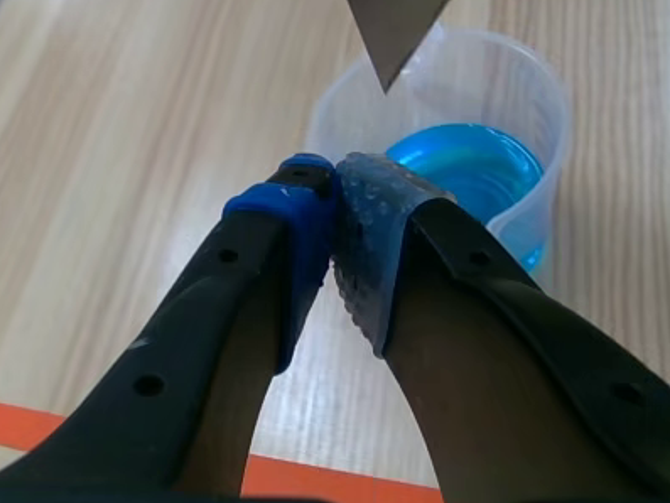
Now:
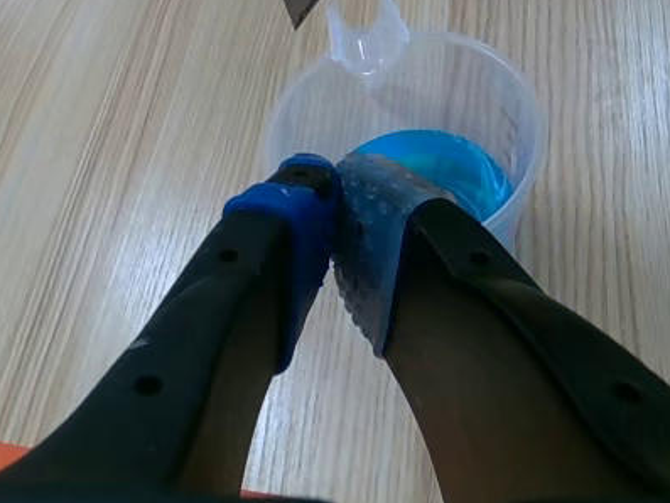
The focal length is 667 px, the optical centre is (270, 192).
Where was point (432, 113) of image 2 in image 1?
[472, 109]
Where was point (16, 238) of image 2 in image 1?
[82, 232]
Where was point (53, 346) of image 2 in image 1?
[117, 331]
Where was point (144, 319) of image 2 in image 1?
hidden
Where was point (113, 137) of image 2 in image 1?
[170, 137]
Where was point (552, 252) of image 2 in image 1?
[589, 239]
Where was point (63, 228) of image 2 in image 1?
[124, 223]
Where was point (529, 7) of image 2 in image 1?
[568, 2]
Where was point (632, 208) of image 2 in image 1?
[669, 196]
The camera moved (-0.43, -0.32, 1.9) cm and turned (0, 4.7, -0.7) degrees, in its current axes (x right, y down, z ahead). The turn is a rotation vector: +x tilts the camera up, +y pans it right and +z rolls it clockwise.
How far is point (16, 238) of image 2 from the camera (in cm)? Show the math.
Match in image 1: (82, 232)
Lens distortion: small
Corrected for the turn = (82, 232) rotated by (0, -4.7, 0.7) degrees = (21, 230)
Shift in y = 230 − 238 = -8 px, too small to triangulate
Depth by eye ≈ 35.9 cm
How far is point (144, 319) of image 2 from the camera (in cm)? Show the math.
Match in image 1: hidden, so can't triangulate
Depth by eye ≈ 31.1 cm
